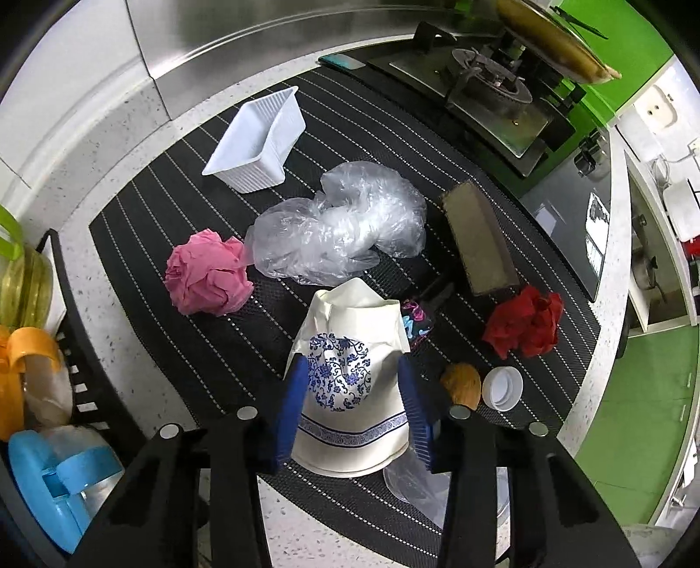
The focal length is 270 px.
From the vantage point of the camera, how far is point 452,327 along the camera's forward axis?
0.174m

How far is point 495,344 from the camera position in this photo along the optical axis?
162 millimetres

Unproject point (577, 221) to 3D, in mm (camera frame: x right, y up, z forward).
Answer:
(261, 86, 222)

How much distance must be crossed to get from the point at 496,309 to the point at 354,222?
11.4 cm

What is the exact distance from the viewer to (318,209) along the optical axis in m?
0.143

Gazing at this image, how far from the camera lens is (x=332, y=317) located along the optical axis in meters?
0.112

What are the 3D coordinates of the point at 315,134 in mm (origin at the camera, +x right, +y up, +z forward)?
(-32, 136, 196)

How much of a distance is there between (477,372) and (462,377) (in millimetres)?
14

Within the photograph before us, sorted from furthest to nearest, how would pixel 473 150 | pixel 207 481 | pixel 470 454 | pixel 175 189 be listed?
pixel 473 150 > pixel 175 189 > pixel 207 481 > pixel 470 454

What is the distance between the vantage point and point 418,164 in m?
0.202

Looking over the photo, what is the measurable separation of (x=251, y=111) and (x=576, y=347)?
0.354 m

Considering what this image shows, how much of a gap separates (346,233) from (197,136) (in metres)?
0.184

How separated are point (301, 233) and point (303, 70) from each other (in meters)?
0.246

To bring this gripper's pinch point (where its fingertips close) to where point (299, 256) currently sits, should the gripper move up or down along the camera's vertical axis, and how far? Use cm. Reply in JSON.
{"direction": "up", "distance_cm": 5.4}

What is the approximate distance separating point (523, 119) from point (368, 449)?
1.311 feet

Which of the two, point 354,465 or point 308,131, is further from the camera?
point 308,131

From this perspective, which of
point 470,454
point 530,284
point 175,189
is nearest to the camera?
point 470,454

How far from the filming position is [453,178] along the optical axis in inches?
8.05

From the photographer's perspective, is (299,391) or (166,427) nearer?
(166,427)

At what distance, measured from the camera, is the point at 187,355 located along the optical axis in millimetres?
144

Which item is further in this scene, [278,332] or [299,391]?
[278,332]

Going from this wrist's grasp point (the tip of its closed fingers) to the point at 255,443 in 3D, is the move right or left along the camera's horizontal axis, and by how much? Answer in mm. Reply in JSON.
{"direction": "left", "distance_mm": 29}

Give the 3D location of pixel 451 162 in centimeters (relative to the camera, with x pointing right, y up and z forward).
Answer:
(8.9, 12.1, 21.0)

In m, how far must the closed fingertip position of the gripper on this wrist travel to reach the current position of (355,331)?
0.029

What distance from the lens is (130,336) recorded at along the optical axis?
139 mm

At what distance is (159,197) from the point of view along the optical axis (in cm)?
16.4

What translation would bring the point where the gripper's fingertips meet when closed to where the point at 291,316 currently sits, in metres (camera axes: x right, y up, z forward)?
(-0.036, 0.023, 0.028)
